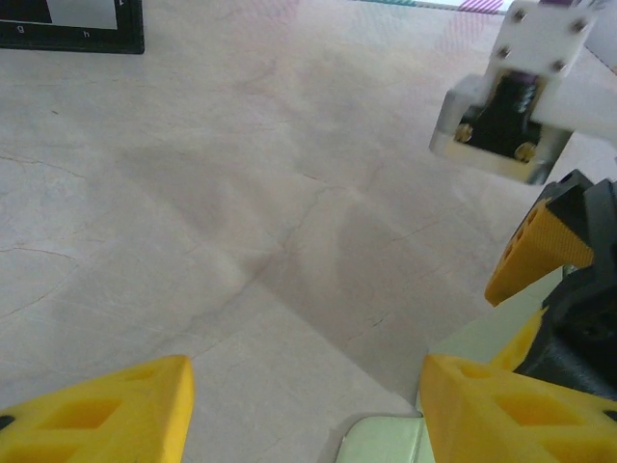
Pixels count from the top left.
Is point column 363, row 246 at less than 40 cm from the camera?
Yes
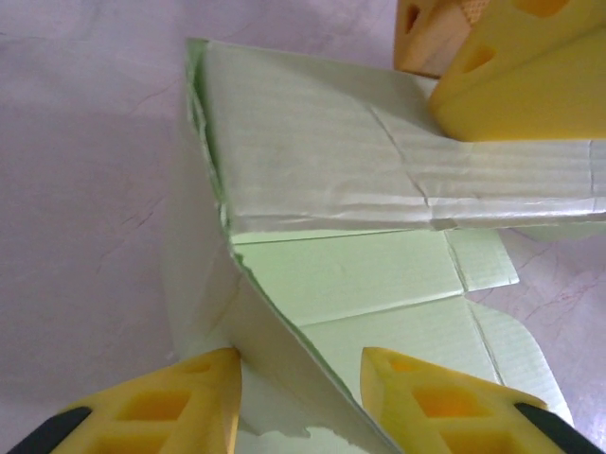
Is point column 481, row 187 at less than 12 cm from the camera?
Yes
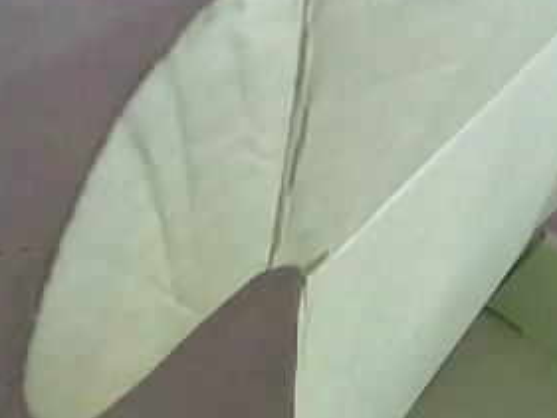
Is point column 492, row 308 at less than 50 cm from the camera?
Yes
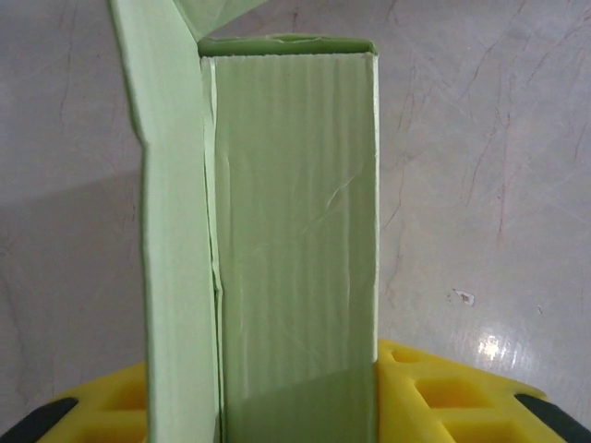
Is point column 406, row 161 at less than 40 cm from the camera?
Yes
